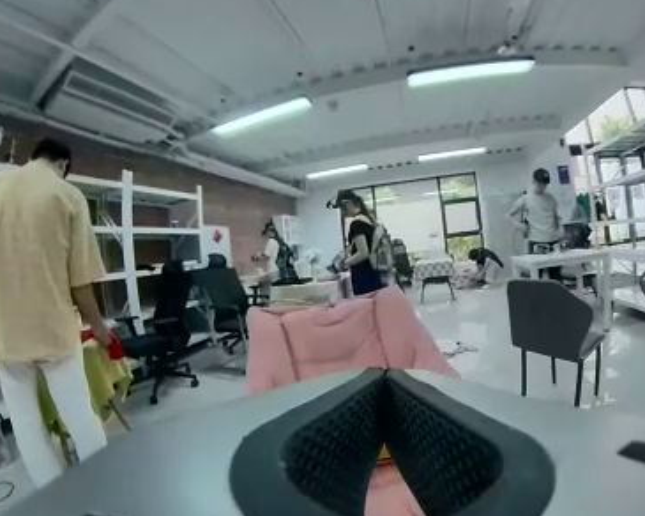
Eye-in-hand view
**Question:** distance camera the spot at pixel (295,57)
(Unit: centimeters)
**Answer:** 215.1

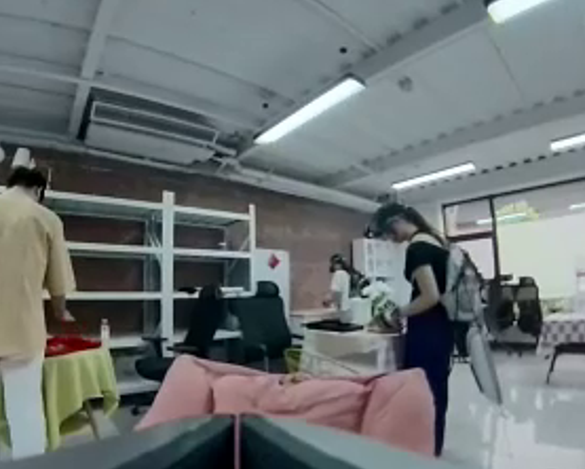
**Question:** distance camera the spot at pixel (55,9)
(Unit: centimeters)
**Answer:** 151.4

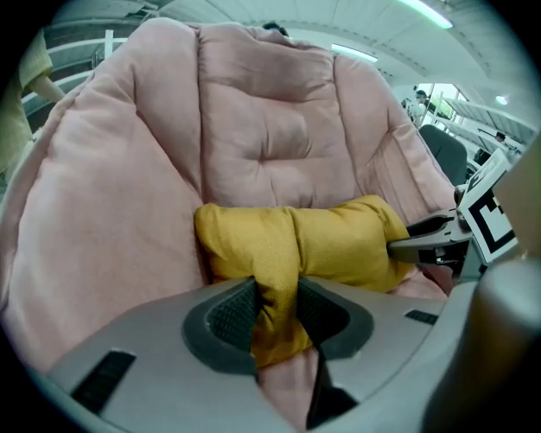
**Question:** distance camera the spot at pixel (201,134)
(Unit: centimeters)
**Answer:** 18.6

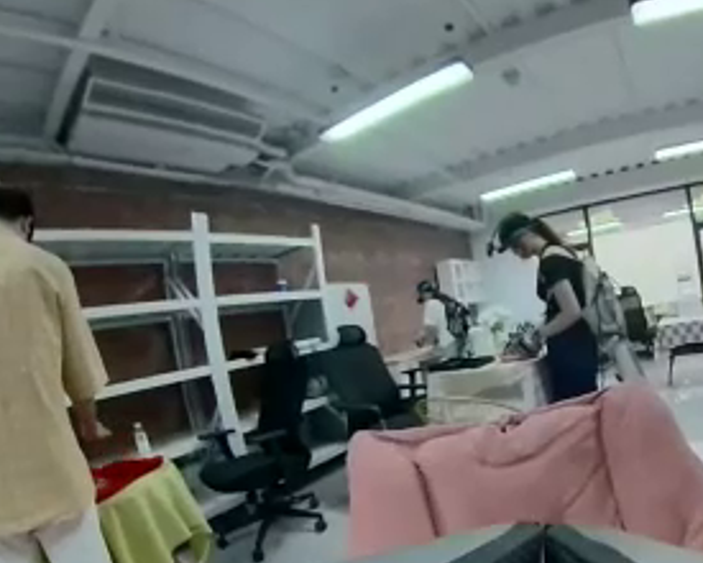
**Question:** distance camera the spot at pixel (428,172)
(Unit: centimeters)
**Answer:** 477.0

